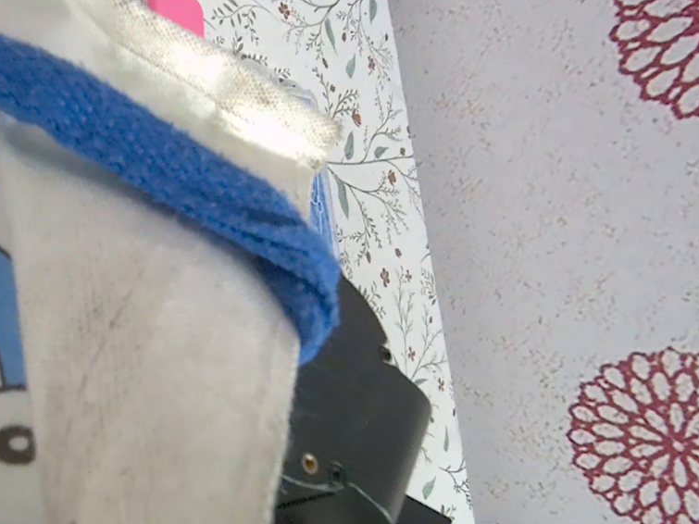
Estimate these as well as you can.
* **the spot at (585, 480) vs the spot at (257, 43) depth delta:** 21.5 cm
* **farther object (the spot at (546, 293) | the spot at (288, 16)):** the spot at (546, 293)
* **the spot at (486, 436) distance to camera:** 80.9 cm
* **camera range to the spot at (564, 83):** 76.0 cm
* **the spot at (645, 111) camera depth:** 73.0 cm
